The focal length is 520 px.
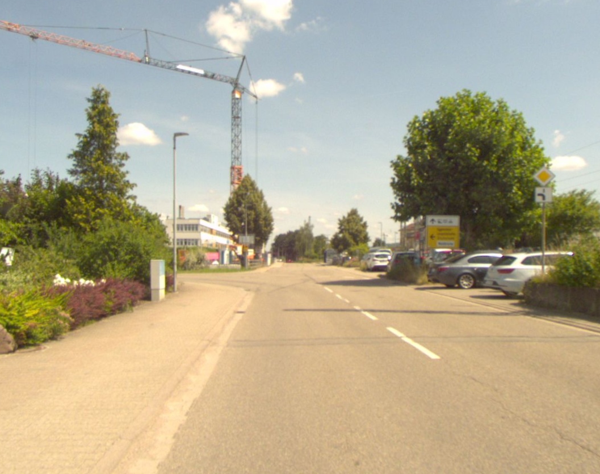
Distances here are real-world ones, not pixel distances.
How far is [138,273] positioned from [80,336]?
7421mm

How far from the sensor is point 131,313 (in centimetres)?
1356

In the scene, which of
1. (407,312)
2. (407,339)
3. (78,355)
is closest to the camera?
(78,355)

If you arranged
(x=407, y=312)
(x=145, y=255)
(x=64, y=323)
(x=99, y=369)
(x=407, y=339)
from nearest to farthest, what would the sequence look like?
1. (x=99, y=369)
2. (x=64, y=323)
3. (x=407, y=339)
4. (x=407, y=312)
5. (x=145, y=255)

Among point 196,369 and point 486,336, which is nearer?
point 196,369

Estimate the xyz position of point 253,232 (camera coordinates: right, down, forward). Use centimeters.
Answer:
(-584, -50, 6191)

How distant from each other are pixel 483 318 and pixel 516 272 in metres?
3.42

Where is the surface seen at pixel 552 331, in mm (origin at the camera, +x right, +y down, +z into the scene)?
(5044, 1938, 10738)

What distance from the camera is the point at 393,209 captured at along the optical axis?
26.2 metres

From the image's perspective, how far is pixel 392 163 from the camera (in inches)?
1047

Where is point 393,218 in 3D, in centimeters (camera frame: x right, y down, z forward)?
(452, -85, 2612)

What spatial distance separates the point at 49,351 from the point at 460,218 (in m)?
19.1

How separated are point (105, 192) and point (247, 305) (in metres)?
9.20

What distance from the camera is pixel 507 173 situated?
23608 mm

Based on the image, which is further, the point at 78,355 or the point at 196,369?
the point at 78,355

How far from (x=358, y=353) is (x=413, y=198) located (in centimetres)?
1767

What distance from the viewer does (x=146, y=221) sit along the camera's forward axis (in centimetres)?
2376

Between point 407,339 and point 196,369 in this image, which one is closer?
point 196,369

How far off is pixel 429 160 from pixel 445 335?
1504 cm

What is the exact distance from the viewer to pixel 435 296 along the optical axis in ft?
62.7

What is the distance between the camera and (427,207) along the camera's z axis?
24.4 m

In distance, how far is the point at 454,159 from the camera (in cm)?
2548

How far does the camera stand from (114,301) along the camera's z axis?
12.9 metres
